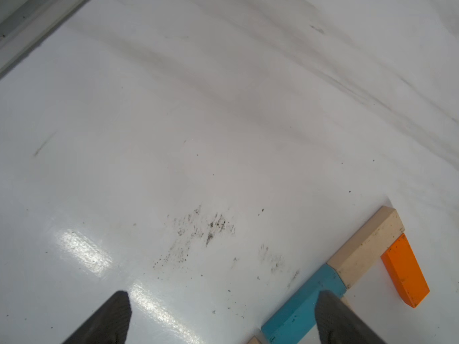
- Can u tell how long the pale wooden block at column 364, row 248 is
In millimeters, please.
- I make the pale wooden block at column 364, row 248 about 87 millimeters.
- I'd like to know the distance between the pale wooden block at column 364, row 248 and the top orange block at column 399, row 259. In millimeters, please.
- I get 54 millimeters.
